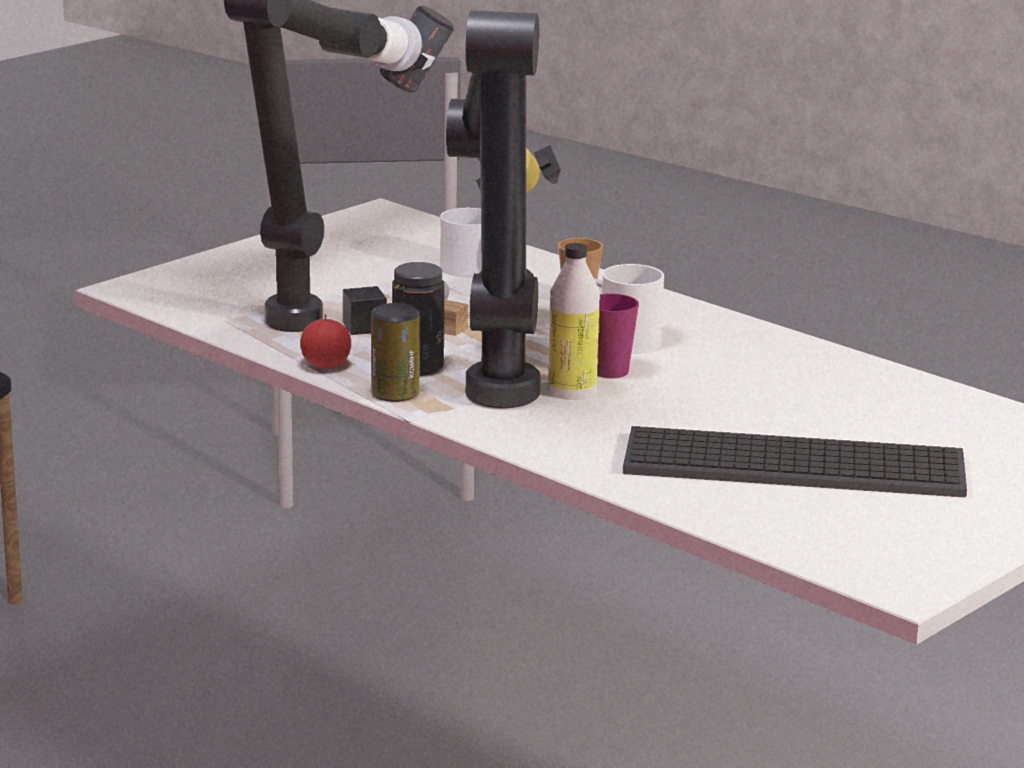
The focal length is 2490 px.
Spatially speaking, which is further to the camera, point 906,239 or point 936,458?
point 906,239

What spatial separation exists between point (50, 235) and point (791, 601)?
2.769 m

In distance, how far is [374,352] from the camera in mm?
3370

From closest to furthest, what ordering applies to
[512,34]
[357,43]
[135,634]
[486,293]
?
1. [512,34]
2. [486,293]
3. [357,43]
4. [135,634]

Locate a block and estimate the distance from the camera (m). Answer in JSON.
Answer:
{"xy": [360, 308], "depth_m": 3.602}

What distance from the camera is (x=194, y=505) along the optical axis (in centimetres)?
519.9

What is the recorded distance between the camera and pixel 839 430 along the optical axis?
3.324 metres

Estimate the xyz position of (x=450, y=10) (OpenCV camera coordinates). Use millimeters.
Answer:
(-194, -1176, 7841)

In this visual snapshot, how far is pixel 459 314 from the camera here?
3615mm

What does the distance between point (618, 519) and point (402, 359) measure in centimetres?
43.1

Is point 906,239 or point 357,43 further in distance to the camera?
point 906,239

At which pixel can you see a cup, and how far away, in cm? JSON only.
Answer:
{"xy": [616, 334], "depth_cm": 344.6}

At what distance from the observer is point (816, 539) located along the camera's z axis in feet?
9.886

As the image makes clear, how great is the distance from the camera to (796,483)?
3153 mm

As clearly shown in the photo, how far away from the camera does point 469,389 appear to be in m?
3.386

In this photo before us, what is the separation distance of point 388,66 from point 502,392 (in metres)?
0.660

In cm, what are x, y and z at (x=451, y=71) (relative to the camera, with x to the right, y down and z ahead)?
(-12.8, -66.4, 529.1)

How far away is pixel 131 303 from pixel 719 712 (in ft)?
4.505

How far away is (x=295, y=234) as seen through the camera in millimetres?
3566
